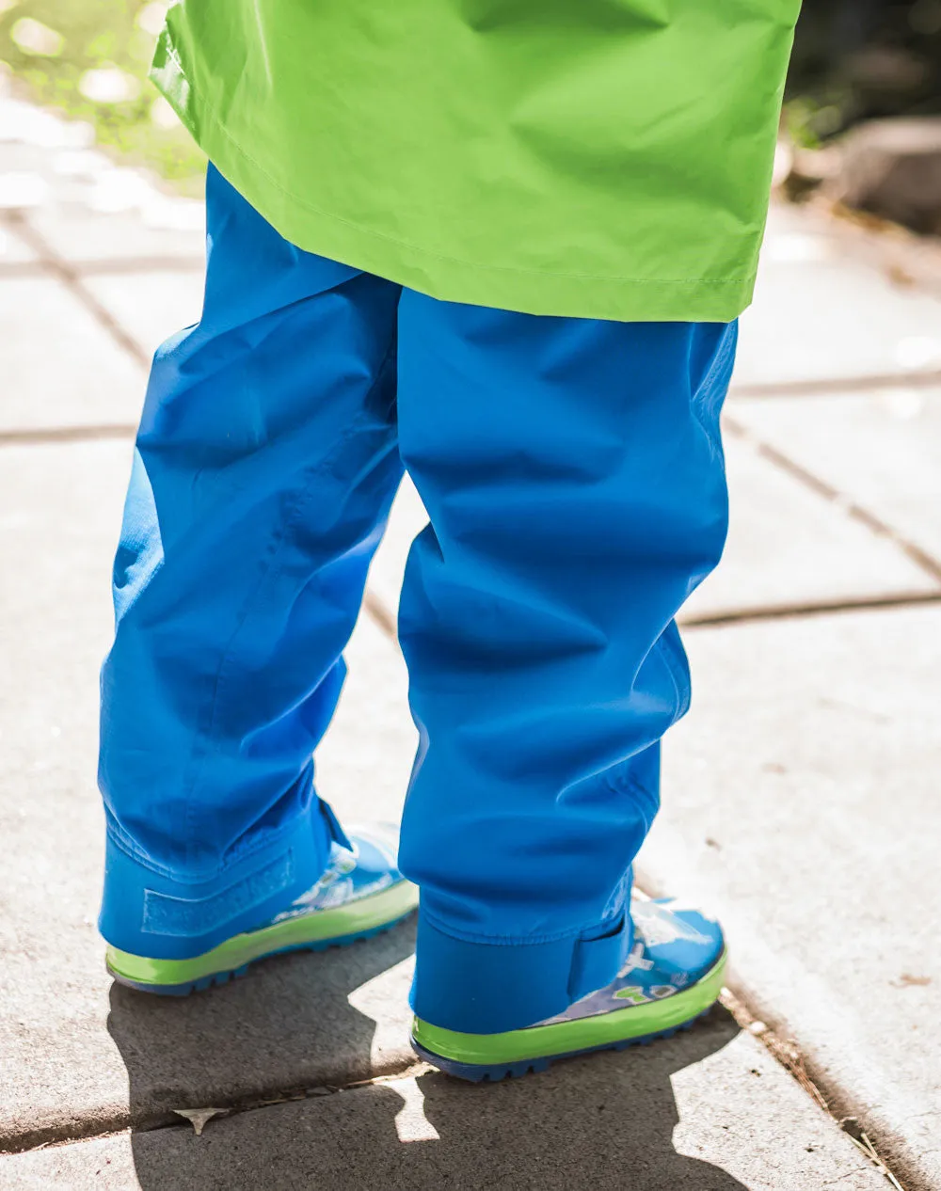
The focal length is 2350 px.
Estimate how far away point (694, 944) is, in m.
1.153
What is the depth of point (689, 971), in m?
1.138
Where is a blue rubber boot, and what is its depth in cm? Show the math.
Position in the image: (277, 930)
Opposite edges: (107, 961), (403, 878)
Span in the image = √((403 − 107)² + (961 − 878)²) = 307 px
Real span ≈ 15.1 cm
Depth = focal length × real span ÷ span in the image = 2350 × 15.1 ÷ 307 = 115.6 cm
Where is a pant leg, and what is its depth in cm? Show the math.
Position in the image: (243, 563)
Opposite edges: (196, 926), (291, 246)
Span in the image = √((291 − 196)² + (926 − 246)²) = 687 px
Real span ≈ 30.5 cm
Depth = focal length × real span ÷ span in the image = 2350 × 30.5 ÷ 687 = 104.3 cm
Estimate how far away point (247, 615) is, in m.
1.046
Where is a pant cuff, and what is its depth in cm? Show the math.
Position in the image: (210, 899)
Opposite edges: (100, 928), (343, 840)
Span in the image = √((343 − 100)² + (928 − 840)²) = 258 px
Real span ≈ 12.3 cm
Depth = focal length × real span ÷ span in the image = 2350 × 12.3 ÷ 258 = 112.0 cm
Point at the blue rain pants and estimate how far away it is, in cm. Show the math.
Position in the image: (475, 616)
Opposite edges: (416, 1008), (422, 294)
Span in the image = √((422 − 416)² + (1008 − 294)²) = 714 px
Real span ≈ 30.9 cm
Depth = focal length × real span ÷ span in the image = 2350 × 30.9 ÷ 714 = 101.7 cm
